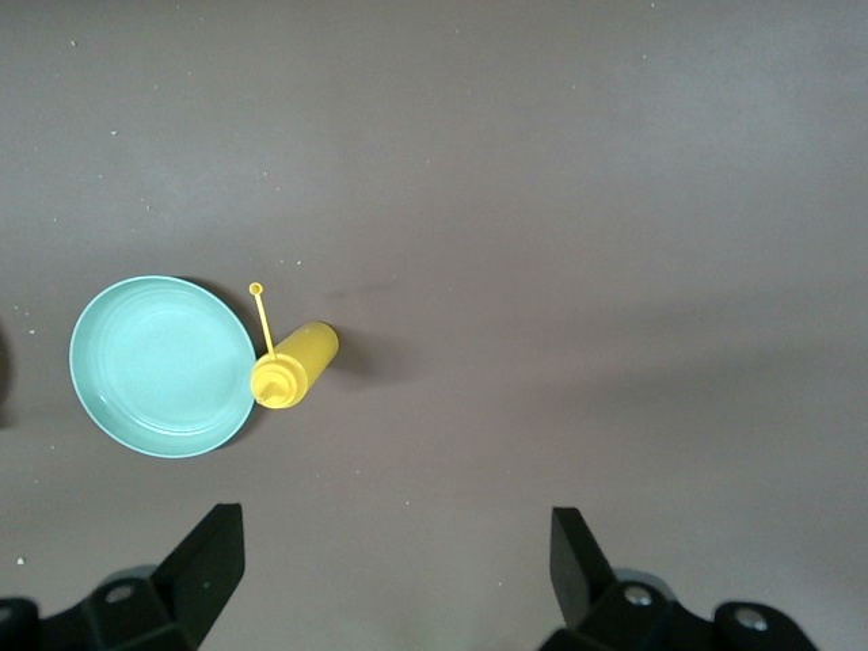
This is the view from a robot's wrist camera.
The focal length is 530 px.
**How far is the yellow squeeze bottle near 290,366 beyond where the jaws currently end, along the gripper axis? In cm, please. Roughly is fine. Don't use digits.**
Twenty-seven centimetres

**Checking alignment with the yellow squeeze bottle near 290,366: does the arm go left or right?**
Left

